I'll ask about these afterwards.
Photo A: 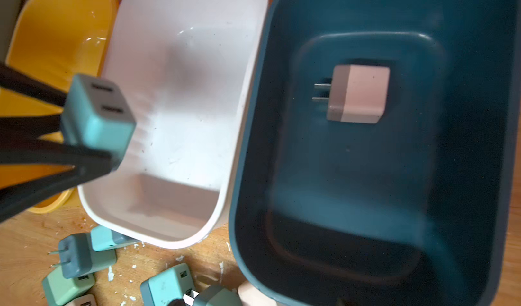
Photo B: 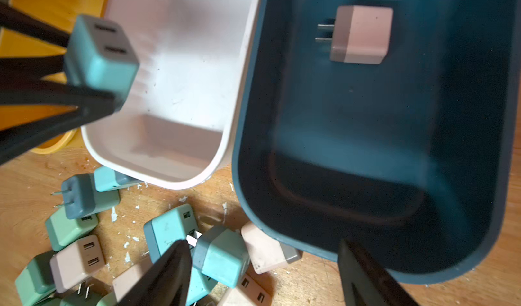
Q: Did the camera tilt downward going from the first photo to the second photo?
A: Yes.
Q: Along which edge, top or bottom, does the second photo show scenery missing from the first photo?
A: Bottom.
